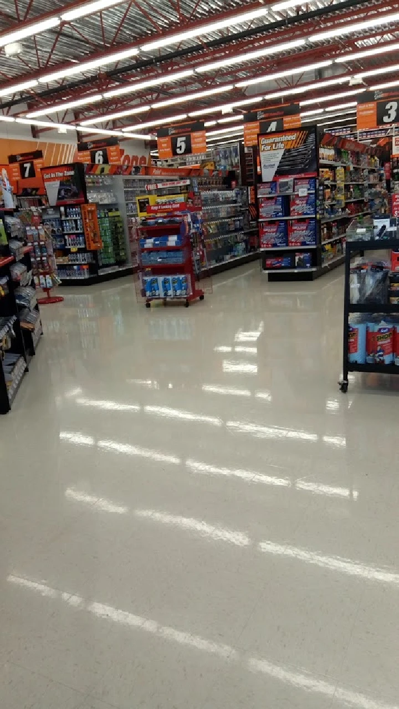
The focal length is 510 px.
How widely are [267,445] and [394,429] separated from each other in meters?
0.91

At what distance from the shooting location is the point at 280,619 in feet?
6.60

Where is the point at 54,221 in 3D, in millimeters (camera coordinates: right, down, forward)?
(-3587, -3286, 12680)

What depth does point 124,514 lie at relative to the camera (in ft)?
9.30

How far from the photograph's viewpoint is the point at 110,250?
13320 mm

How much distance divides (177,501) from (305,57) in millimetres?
17097

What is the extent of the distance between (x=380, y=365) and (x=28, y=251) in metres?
4.85

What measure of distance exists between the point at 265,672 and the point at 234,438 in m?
1.95

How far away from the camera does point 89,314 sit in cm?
889

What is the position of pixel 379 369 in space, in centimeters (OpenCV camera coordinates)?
(147, 12, 417)

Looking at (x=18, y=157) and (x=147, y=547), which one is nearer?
(x=147, y=547)

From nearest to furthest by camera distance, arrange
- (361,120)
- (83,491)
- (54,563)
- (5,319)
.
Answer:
(54,563) → (83,491) → (5,319) → (361,120)

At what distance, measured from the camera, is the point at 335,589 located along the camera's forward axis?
7.05 ft

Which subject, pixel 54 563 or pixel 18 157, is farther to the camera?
pixel 18 157

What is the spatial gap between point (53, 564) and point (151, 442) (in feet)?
4.45

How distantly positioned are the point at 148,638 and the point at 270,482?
1282 mm

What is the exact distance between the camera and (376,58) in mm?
19031

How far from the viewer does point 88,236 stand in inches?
480

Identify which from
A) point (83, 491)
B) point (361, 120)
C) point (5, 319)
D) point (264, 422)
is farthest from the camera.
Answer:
point (361, 120)

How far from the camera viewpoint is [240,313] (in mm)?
7938

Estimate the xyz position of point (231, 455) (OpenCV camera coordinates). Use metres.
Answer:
(0.21, 0.67, 3.42)

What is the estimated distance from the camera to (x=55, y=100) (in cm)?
1678

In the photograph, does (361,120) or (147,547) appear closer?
(147,547)
